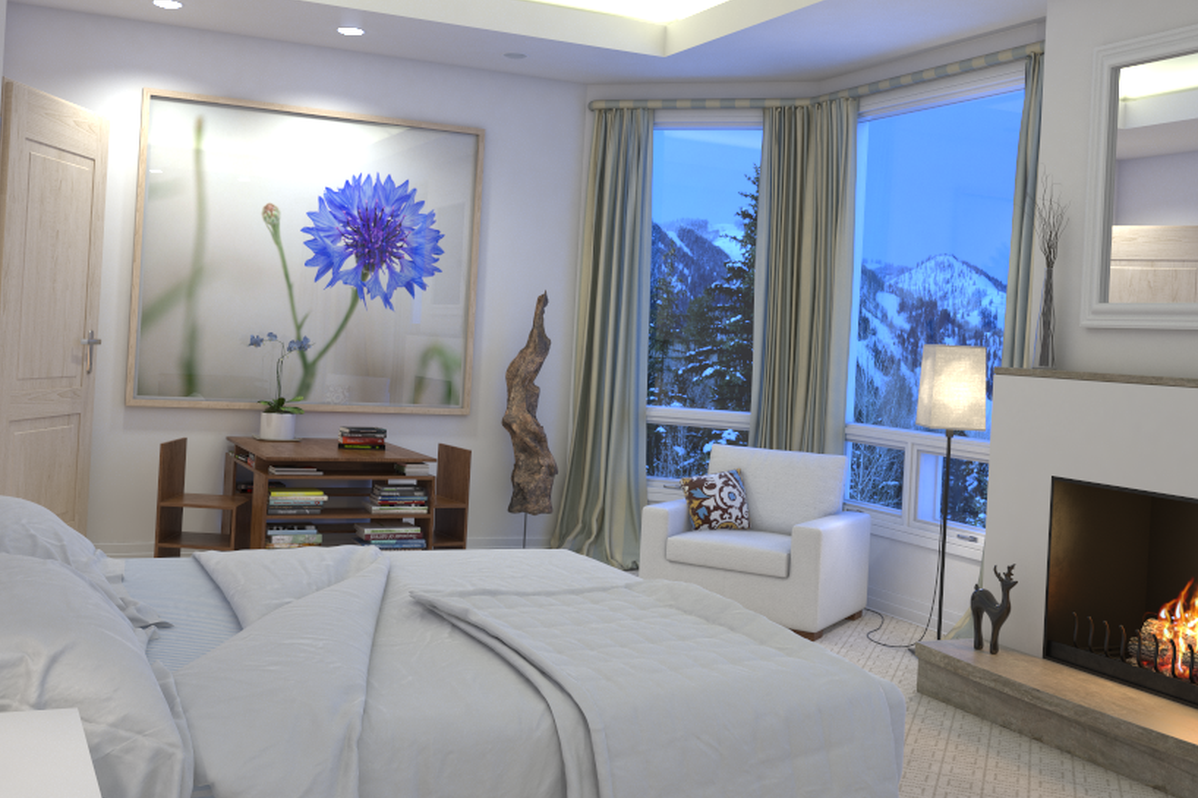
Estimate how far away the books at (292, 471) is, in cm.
545.1
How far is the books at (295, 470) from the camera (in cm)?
545.1
